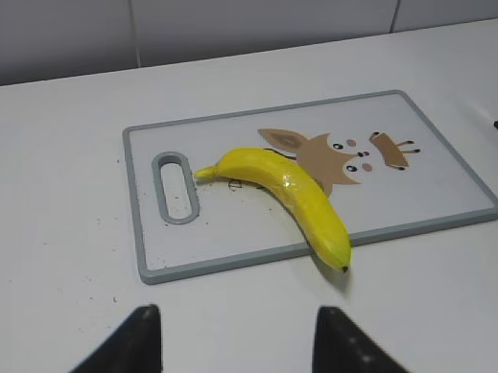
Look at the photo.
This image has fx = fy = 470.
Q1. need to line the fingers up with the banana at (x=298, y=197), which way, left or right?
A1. right

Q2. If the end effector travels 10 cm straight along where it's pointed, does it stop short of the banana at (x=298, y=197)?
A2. Yes.

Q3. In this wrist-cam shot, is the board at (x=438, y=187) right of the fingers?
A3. Yes.

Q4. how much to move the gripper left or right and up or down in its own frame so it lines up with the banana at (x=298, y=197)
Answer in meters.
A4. right: 0.064 and down: 0.071

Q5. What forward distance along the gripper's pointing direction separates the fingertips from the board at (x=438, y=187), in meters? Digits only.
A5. 0.383

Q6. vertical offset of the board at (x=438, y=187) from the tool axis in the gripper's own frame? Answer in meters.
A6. down: 0.079

